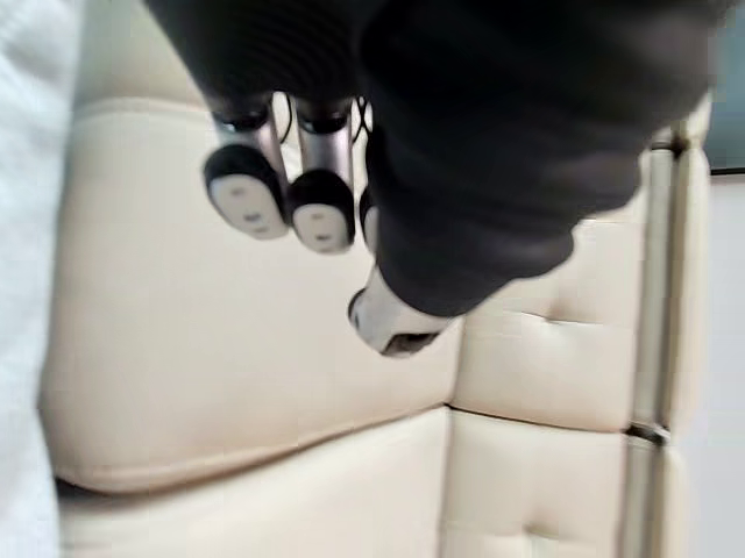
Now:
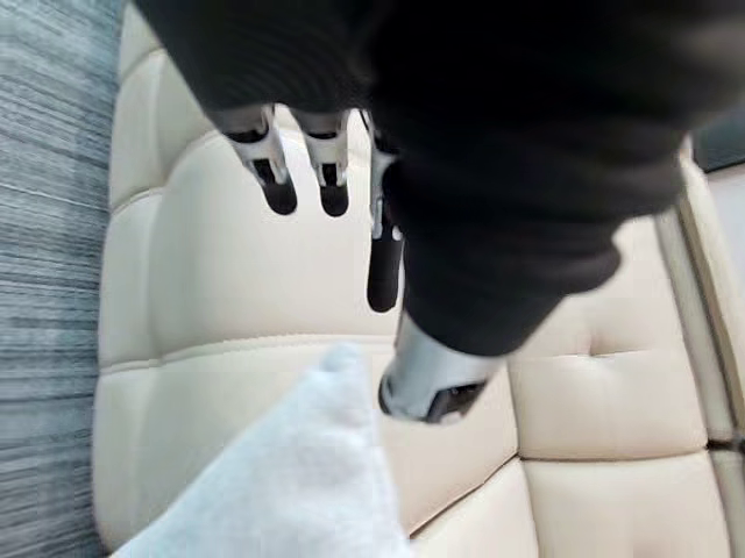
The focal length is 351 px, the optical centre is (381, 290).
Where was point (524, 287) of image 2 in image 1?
on the gripper
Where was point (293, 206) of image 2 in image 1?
moved
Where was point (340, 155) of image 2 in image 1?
moved
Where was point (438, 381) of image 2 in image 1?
on the gripper
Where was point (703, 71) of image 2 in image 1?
on the gripper
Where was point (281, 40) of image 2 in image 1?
on the gripper
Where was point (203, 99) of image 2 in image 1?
on the gripper
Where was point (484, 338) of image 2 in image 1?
on the gripper
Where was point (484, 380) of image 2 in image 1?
on the gripper
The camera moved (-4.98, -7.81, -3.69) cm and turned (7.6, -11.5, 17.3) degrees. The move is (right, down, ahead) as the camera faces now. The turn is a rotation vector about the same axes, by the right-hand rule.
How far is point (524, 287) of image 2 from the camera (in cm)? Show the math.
Match in image 1: it moves with the camera, so can't triangulate
Depth by eye ≈ 6.2 cm
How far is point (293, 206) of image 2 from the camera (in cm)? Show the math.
Match in image 1: it moved, so can't triangulate
Depth by eye ≈ 17.0 cm
